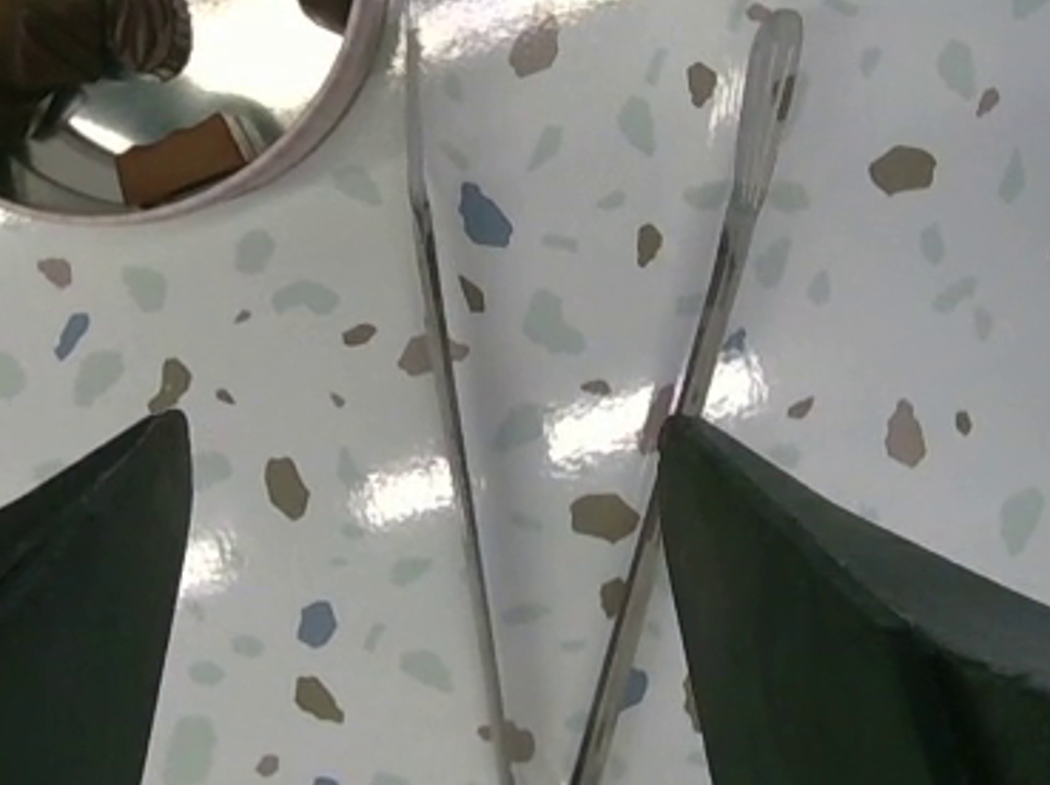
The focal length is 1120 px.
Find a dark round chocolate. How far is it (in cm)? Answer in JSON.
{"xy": [146, 7], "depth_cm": 30.2}
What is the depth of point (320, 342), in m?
0.340
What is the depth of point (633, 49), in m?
0.324
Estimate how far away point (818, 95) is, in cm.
32.4
